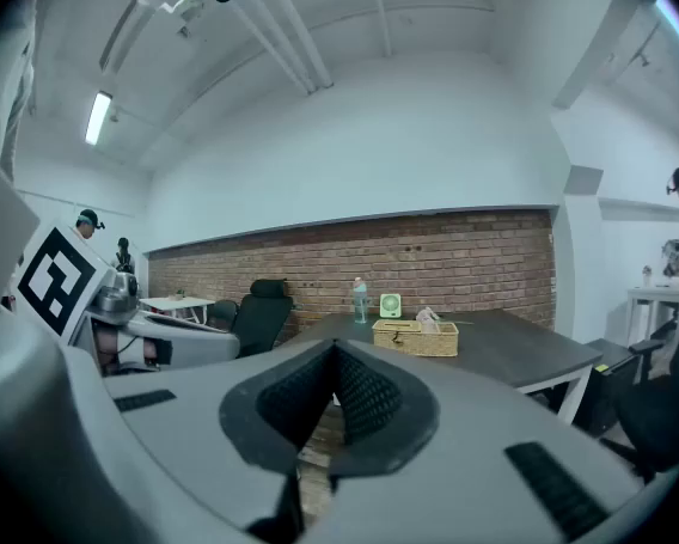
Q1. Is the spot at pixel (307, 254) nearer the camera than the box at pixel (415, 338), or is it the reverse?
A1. The nearer one is the box at pixel (415, 338).

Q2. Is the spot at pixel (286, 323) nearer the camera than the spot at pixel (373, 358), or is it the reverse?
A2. The nearer one is the spot at pixel (373, 358).

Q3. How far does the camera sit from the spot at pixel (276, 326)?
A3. Roughly 1.18 m from the viewpoint.

